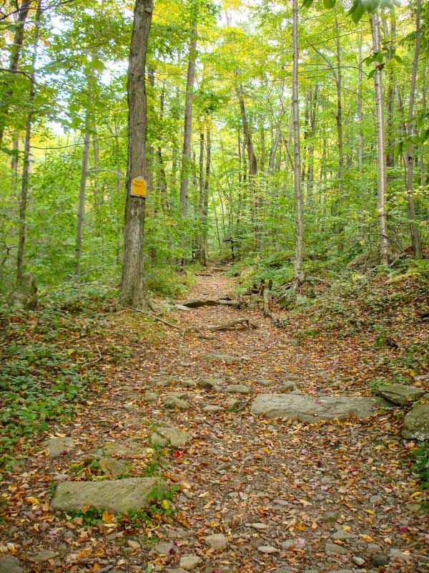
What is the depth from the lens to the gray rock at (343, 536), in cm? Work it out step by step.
Opposite edges: (332, 533), (355, 538)
Physical size across the view ≈ 17.1 cm
Apparent size = √((355 - 332)² + (538 - 533)²) = 24 px
Focal length ≈ 380 px
Depth = focal length · physical size / apparent size = 380 · 17.1 / 24 = 270.8 cm
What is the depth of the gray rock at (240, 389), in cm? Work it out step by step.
Opposite edges: (226, 388), (251, 390)
Physical size across the view ≈ 36.1 cm
Apparent size = √((251 - 226)² + (390 - 388)²) = 25 px
Depth = focal length · physical size / apparent size = 380 · 36.1 / 25 = 548.7 cm
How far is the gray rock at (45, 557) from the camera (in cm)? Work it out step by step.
Opposite edges: (32, 560), (57, 552)
Physical size across the view ≈ 16.5 cm
Apparent size = √((57 - 32)² + (560 - 552)²) = 26 px
Depth = focal length · physical size / apparent size = 380 · 16.5 / 26 = 241.2 cm
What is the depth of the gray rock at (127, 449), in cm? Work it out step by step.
Opposite edges: (103, 449), (146, 449)
Physical size across the view ≈ 40.4 cm
Apparent size = 146 - 103 = 43 px
Depth = focal length · physical size / apparent size = 380 · 40.4 / 43 = 357.0 cm
